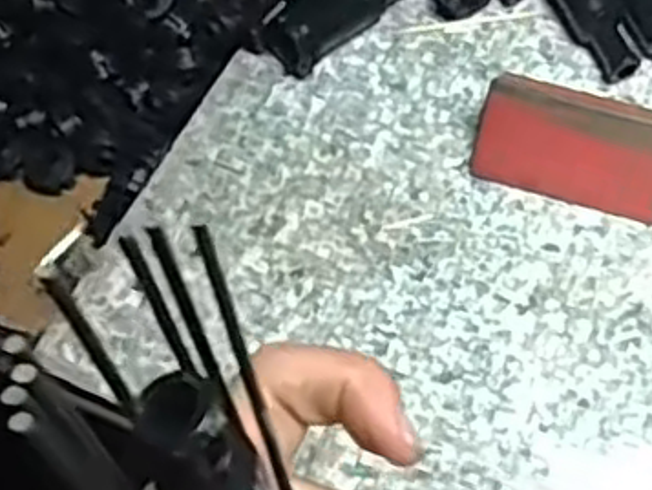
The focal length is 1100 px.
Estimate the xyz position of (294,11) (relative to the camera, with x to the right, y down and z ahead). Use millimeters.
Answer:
(-12, -92, 435)

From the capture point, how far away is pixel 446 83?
1.394ft

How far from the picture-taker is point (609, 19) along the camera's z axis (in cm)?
42.0

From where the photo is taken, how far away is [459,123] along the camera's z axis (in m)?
0.41

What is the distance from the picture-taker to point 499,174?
0.40m

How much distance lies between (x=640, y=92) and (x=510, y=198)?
0.237 ft

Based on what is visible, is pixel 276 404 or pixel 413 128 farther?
pixel 413 128

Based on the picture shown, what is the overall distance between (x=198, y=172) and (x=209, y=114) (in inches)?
1.05

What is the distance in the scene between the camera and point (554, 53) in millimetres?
429

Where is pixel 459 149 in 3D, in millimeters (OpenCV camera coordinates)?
(50, -36, 409)

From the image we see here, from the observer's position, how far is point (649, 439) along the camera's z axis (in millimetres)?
349

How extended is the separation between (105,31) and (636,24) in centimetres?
21.2

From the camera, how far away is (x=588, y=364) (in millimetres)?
362

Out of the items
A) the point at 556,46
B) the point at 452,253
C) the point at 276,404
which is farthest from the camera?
the point at 556,46

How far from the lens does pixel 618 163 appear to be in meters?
0.39

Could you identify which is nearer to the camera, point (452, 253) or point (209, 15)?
point (452, 253)

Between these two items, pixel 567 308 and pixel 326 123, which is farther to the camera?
pixel 326 123

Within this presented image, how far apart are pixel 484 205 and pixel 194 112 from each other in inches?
4.62

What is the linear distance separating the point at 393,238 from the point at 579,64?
0.354 ft

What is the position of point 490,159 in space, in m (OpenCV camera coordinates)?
(0.060, -0.031, 0.401)

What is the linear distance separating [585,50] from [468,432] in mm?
166

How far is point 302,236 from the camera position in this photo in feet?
1.30

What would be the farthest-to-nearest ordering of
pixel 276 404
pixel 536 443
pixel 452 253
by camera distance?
1. pixel 452 253
2. pixel 536 443
3. pixel 276 404
